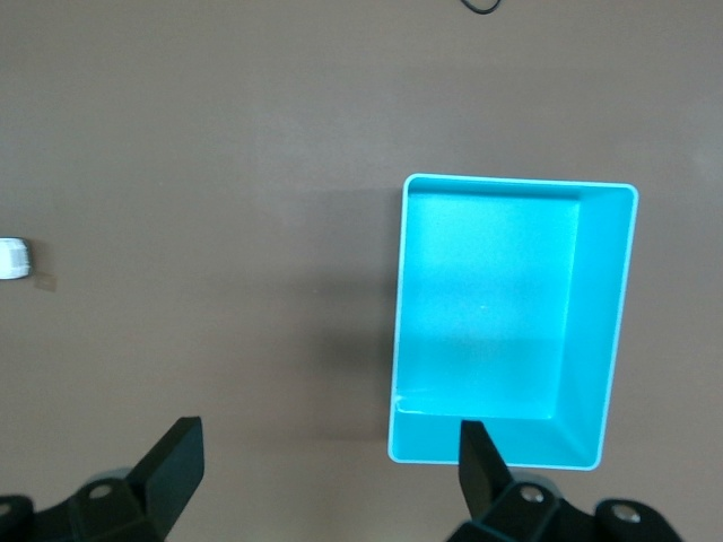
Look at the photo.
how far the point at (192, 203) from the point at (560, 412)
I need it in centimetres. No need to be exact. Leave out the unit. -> 54
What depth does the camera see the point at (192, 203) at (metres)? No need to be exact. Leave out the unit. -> 0.55
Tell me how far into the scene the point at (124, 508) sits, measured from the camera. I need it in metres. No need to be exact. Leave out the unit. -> 0.10
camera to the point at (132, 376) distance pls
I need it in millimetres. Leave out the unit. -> 580
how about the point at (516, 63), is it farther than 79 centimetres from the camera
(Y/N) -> N.
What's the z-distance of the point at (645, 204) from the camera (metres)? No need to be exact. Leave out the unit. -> 0.54
